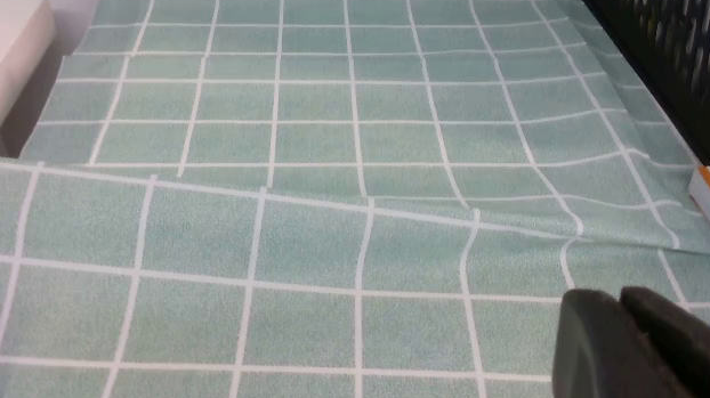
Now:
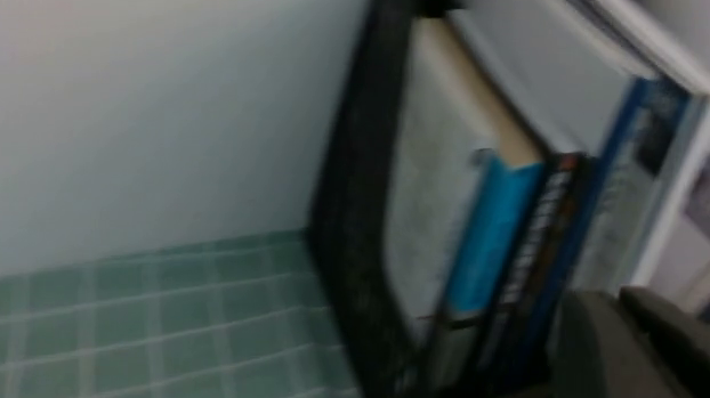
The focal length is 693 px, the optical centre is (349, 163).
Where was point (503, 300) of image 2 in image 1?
out of view
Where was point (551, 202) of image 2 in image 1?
out of view
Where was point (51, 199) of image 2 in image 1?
out of view
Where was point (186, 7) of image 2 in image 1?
out of view
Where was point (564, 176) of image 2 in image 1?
out of view
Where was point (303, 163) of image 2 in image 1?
out of view
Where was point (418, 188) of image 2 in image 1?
out of view
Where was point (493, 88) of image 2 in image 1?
out of view
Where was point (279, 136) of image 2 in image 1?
out of view
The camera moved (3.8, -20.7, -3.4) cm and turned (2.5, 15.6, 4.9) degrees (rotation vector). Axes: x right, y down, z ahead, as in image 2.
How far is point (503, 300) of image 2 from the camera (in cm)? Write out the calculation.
Same point in image 1: out of view, so can't triangulate
Estimated depth ~ 42.9 cm
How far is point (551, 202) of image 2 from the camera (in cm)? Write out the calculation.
Same point in image 1: out of view, so can't triangulate
Estimated depth ~ 38.5 cm
